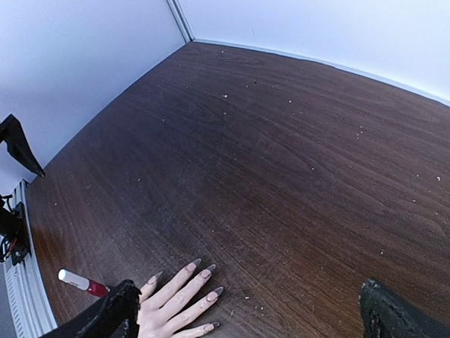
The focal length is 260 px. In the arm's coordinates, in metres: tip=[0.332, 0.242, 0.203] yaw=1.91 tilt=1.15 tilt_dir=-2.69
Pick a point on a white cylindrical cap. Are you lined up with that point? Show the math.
White cylindrical cap: at (80, 282)
Going straight down, the gripper lands at: (298, 328)
Offset right in the picture ≈ -0.262 m
Offset up in the picture ≈ 0.037 m
Picture right, in the arm's axes = (cos(yaw), sin(yaw)) = (cos(1.91), sin(1.91)) = (-0.333, 0.943)
Picture up, in the arm's axes = (-sin(yaw), cos(yaw)) = (-0.943, -0.333)
Move = offset right × picture right + offset up × picture up = -0.262 × (-0.333, 0.943) + 0.037 × (-0.943, -0.333) = (0.052, -0.259) m
Target = tip + move = (0.332, 0.242) + (0.052, -0.259) = (0.384, -0.017) m
Distance to move = √(0.052² + (-0.259)²) = 0.264 m
Lined up (within 0.02 m)? 0.264 ≥ 0.02, so no
